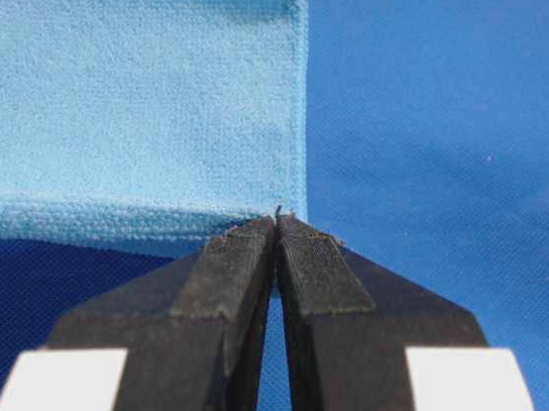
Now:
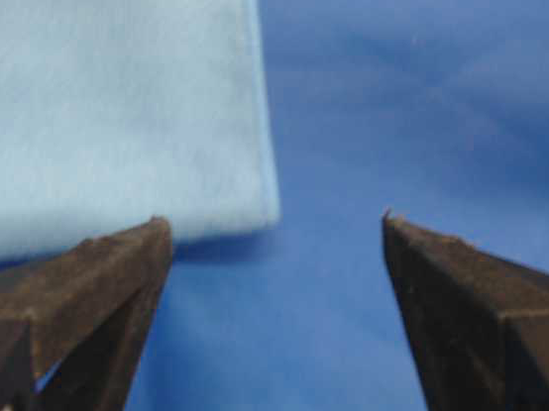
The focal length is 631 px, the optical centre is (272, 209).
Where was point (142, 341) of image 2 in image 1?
on the gripper
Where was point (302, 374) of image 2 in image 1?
out of view
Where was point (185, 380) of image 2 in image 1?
out of view
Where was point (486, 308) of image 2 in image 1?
on the gripper
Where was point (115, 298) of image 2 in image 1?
on the gripper
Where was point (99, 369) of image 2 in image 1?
on the gripper
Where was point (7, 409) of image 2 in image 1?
on the gripper
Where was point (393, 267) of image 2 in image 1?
on the gripper
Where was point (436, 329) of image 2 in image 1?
on the gripper
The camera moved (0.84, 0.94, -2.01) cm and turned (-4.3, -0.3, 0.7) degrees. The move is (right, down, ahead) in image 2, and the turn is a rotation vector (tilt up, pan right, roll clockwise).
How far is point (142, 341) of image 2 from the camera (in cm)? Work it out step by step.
In image 1: it moves with the camera, so can't triangulate
Estimated depth ≈ 14.3 cm
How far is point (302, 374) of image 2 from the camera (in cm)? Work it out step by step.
In image 1: out of view, so can't triangulate
Estimated depth ≈ 20.8 cm
